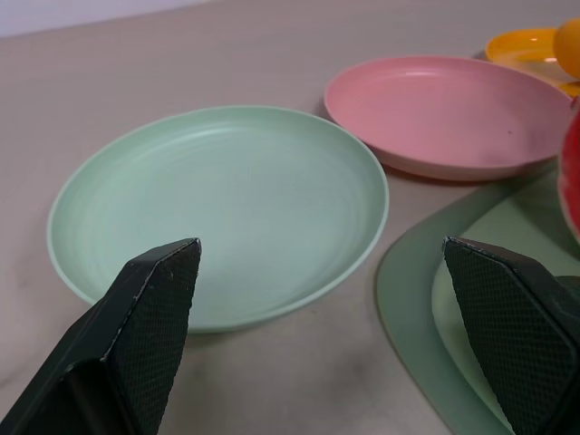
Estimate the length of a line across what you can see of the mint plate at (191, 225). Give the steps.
True size ≈ 18.4 cm
Edges: (51, 258), (386, 180)
Size in pixels = √((386 - 51)² + (258 - 180)²) = 344 px
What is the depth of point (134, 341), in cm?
6.4
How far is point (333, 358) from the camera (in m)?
0.159
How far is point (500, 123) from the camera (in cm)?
29.4
